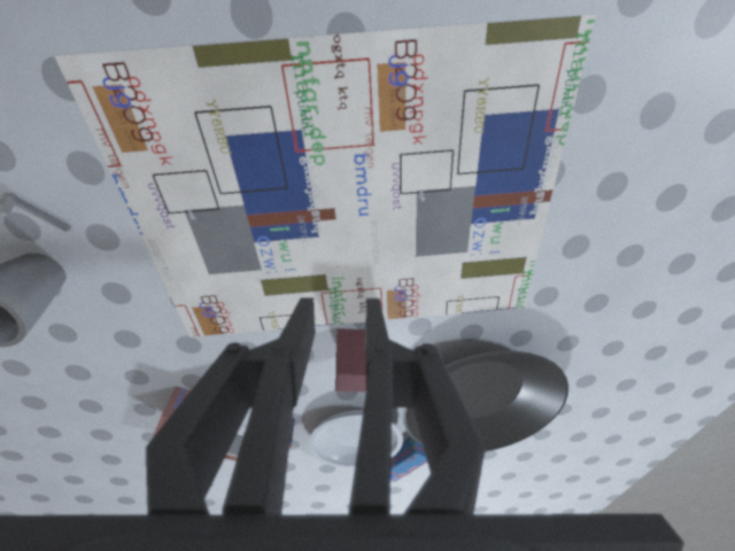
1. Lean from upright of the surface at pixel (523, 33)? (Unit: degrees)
90°
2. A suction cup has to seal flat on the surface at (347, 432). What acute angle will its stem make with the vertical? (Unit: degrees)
0°
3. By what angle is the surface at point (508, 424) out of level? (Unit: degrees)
33°
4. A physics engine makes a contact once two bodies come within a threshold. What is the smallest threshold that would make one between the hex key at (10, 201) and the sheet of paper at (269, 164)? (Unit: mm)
42 millimetres
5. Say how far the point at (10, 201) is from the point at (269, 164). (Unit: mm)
169 millimetres
